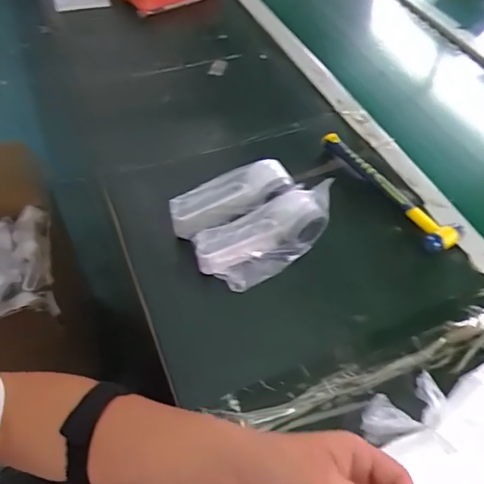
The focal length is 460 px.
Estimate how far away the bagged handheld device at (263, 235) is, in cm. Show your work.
Edges: (200, 271), (329, 209)
Real span ≈ 17.8 cm
Span in pixels = sqrt((329 - 200)^2 + (271 - 209)^2) = 143 px
Distance = focal length * real span / span in pixels = 460 * 17.8 / 143 = 57.3 cm
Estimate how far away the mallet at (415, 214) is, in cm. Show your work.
Edges: (321, 142), (457, 244)
Real span ≈ 24.2 cm
Span in pixels = sqrt((457 - 321)^2 + (244 - 142)^2) = 170 px
Distance = focal length * real span / span in pixels = 460 * 24.2 / 170 = 65.5 cm
